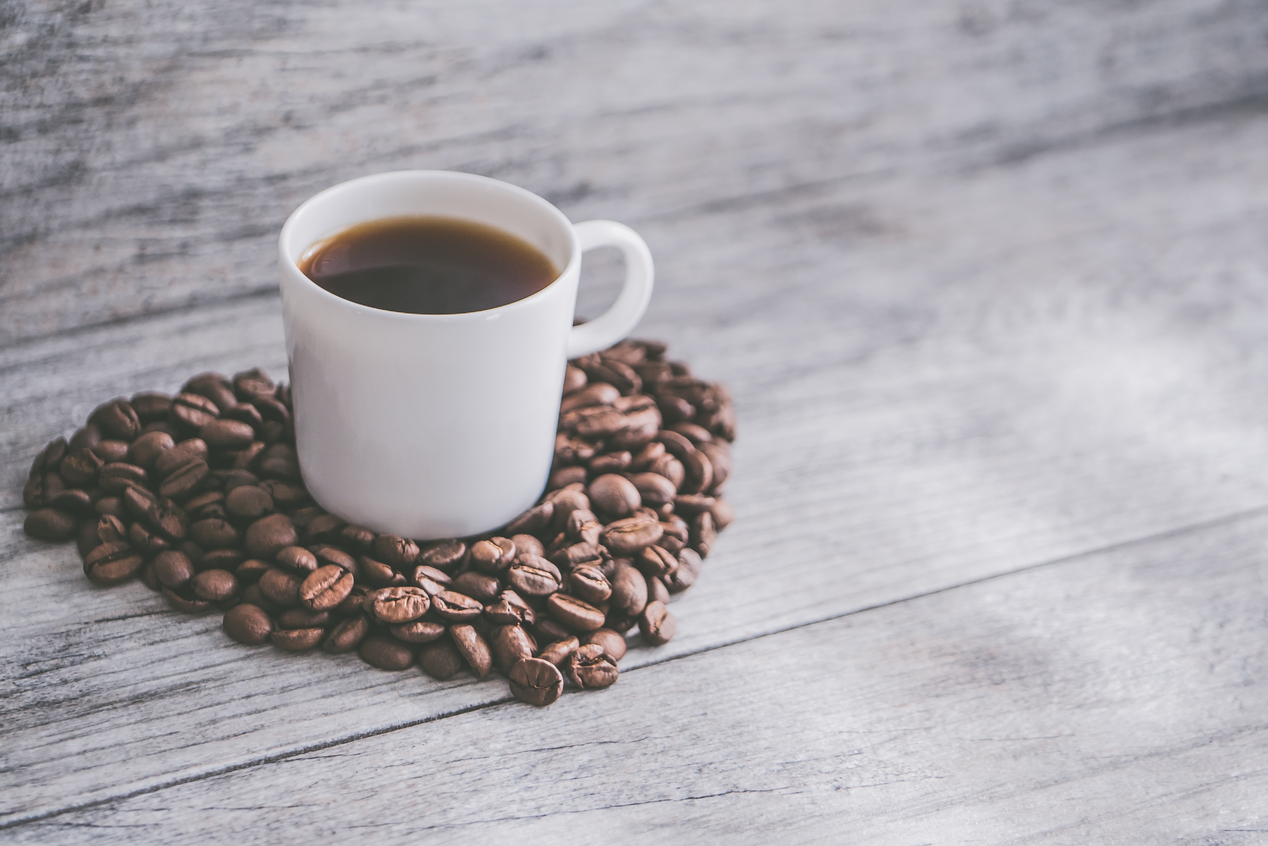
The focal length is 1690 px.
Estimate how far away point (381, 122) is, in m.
0.446
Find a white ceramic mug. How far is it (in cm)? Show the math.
Position in the image: (440, 371)
Opposite edges: (346, 518), (539, 198)
Span in pixels = √((539 − 346)² + (518 − 198)²) = 374 px
True span ≈ 7.4 cm
Depth = focal length × true span ÷ span in pixels = 1690 × 7.4 ÷ 374 = 33.4 cm
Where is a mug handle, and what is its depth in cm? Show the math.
Position in the image: (629, 289)
Opposite edges: (604, 349), (624, 225)
Span in pixels = √((624 − 604)² + (349 − 225)²) = 126 px
True span ≈ 2.6 cm
Depth = focal length × true span ÷ span in pixels = 1690 × 2.6 ÷ 126 = 34.9 cm
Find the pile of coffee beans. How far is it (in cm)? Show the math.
Position in the image: (393, 589)
Opposite edges: (28, 518), (728, 523)
Span in pixels = √((728 − 28)² + (523 − 518)²) = 700 px
True span ≈ 14.3 cm
Depth = focal length × true span ÷ span in pixels = 1690 × 14.3 ÷ 700 = 34.5 cm
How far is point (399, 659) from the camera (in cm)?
32.6
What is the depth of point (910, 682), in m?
0.338
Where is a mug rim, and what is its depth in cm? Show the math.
Position in the image: (428, 175)
Opposite edges: (278, 241), (580, 246)
Span in pixels = √((580 − 278)² + (246 − 241)²) = 302 px
True span ≈ 6.1 cm
Depth = focal length × true span ÷ span in pixels = 1690 × 6.1 ÷ 302 = 34.1 cm
